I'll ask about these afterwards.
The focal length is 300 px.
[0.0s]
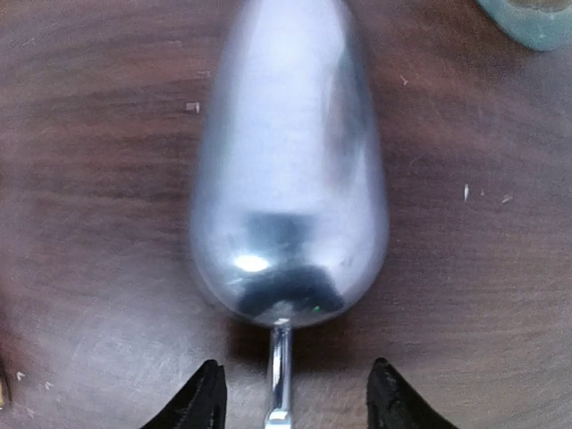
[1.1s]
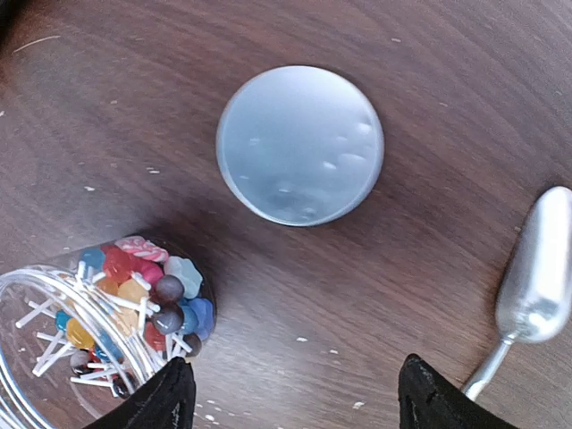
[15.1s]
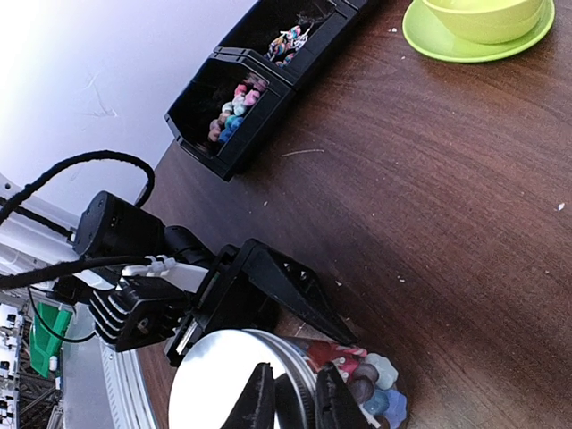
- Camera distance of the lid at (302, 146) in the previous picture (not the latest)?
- 15.1cm.
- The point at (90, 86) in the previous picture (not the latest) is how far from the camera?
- 15.7cm.
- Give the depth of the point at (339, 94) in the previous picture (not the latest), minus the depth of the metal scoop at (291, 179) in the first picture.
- 7.5cm.
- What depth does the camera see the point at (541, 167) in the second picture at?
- 16.7cm.
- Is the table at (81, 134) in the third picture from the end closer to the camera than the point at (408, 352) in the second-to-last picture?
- Yes.
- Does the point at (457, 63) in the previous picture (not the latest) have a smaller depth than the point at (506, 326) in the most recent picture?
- No.
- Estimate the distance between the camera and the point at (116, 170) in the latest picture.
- 59.3cm.
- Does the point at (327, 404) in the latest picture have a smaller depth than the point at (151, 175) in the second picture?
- Yes.
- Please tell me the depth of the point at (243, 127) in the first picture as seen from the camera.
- 8.1cm.
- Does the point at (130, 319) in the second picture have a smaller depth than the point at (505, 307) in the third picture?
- Yes.
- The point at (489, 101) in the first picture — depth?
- 11.0cm.
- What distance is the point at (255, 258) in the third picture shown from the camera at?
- 18.2cm.
